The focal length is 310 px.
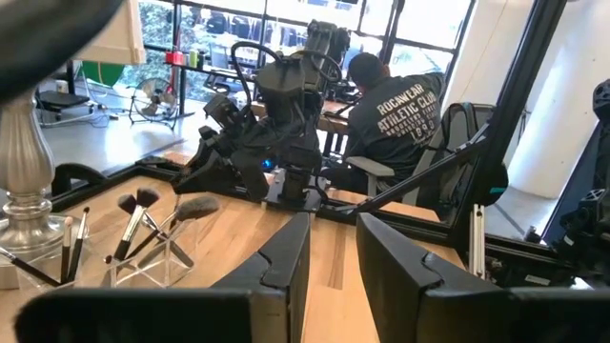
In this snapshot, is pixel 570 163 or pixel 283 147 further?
pixel 570 163

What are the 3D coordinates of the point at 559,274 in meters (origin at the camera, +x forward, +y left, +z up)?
(0.622, -0.516, -0.205)

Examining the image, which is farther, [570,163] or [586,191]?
[570,163]

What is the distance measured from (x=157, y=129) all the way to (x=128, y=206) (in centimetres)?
391.1

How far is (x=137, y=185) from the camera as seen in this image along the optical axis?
663 millimetres

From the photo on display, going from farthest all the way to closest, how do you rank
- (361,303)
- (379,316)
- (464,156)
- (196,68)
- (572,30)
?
1. (196,68)
2. (572,30)
3. (464,156)
4. (361,303)
5. (379,316)

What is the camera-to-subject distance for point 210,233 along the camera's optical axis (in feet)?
1.788

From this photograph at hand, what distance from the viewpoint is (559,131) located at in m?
3.414

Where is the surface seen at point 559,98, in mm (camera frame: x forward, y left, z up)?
(3406, -2814, 849)

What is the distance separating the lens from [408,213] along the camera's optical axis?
29.85 inches

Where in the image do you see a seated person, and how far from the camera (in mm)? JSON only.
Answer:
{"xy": [400, 113], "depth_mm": 1232}

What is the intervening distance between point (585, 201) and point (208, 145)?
2.374 feet

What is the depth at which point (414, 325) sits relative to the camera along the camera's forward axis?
0.208 ft

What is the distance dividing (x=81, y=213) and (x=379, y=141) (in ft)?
3.353

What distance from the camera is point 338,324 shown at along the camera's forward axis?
1.327 ft

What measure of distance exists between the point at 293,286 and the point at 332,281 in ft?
1.460

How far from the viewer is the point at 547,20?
0.498 m

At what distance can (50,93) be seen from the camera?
3.693 meters
